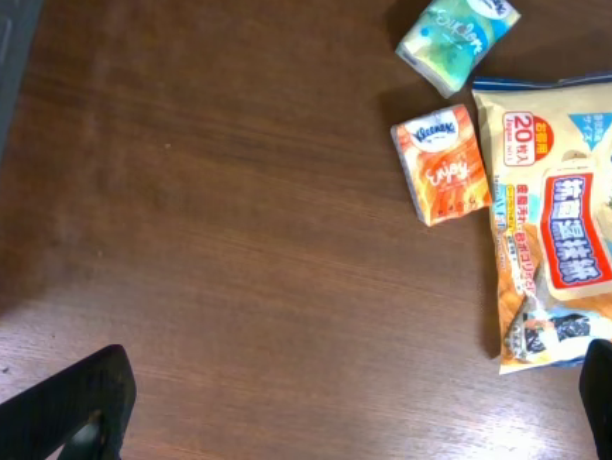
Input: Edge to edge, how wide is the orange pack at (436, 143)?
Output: Best guess: 53 millimeters.
